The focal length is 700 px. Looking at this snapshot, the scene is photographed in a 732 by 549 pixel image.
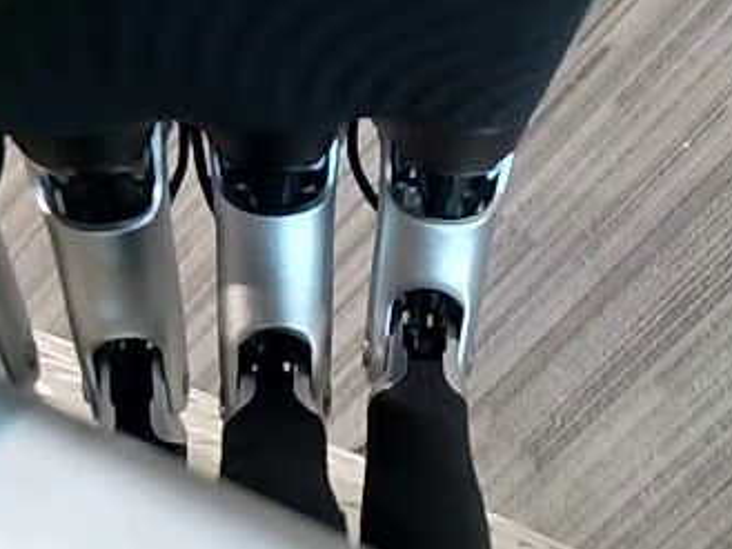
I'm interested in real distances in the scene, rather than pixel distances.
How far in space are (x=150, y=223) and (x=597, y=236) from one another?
767mm

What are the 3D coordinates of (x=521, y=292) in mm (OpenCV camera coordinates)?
(193, 23, 870)

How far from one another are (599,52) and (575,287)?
30.8cm

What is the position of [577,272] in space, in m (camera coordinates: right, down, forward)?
(0.247, -0.001, 0.823)

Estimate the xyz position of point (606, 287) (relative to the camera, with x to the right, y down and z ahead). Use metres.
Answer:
(0.269, 0.016, 0.789)

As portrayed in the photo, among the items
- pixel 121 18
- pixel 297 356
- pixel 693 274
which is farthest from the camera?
pixel 693 274

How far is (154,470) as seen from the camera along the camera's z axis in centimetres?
7.1

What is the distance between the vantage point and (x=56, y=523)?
6.7 centimetres

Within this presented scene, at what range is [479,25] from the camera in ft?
0.218

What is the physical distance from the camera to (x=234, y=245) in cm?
11.8

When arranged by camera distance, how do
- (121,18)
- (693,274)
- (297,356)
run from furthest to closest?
(693,274)
(297,356)
(121,18)

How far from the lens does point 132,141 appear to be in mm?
97

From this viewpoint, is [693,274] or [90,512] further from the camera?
[693,274]

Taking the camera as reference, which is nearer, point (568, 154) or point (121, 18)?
point (121, 18)

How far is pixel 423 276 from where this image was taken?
0.117m

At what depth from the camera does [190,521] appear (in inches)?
2.58

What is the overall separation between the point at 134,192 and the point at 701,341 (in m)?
0.699

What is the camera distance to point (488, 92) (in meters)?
0.077

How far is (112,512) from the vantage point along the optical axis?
0.218 ft

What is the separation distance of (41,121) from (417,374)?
7.0 cm

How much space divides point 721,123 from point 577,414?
34.2cm

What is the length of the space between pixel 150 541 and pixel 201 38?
45mm

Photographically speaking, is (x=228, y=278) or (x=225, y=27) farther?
(x=228, y=278)
